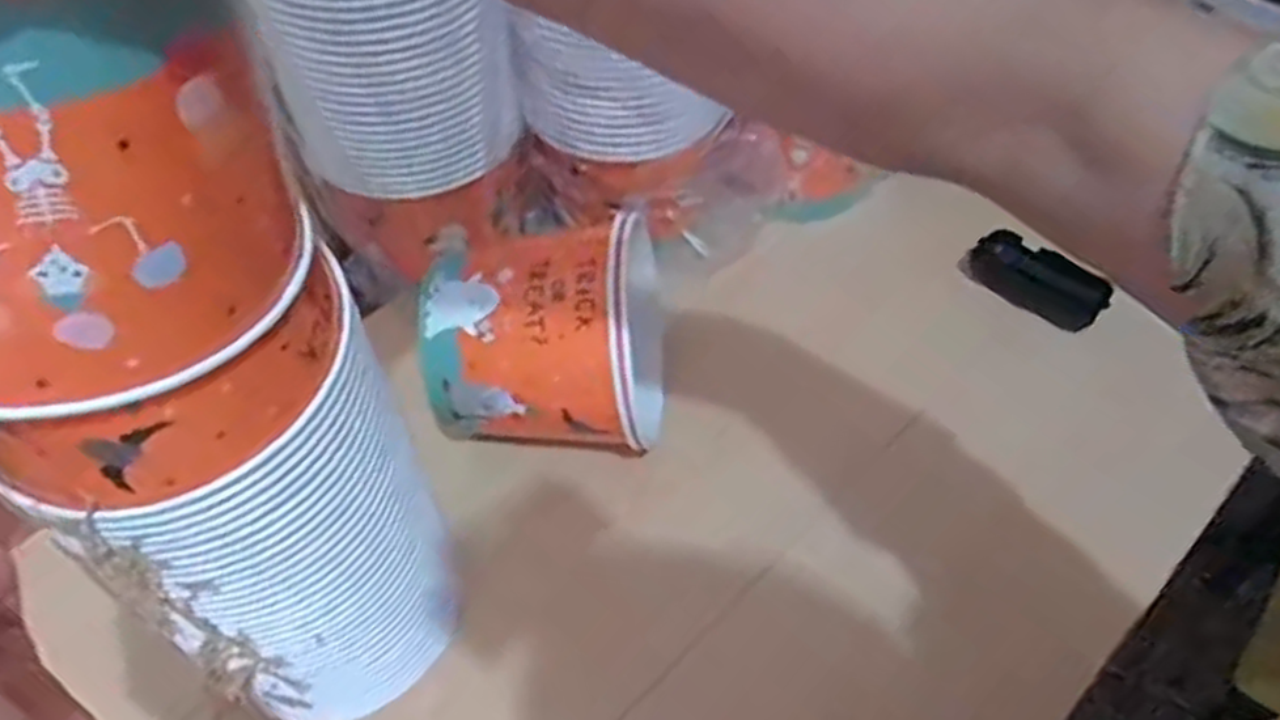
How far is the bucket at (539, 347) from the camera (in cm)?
65.6
